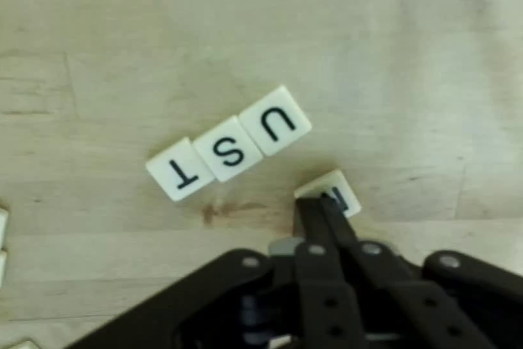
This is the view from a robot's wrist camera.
the tile located at x=274, y=120 grasp width (cm) = 2
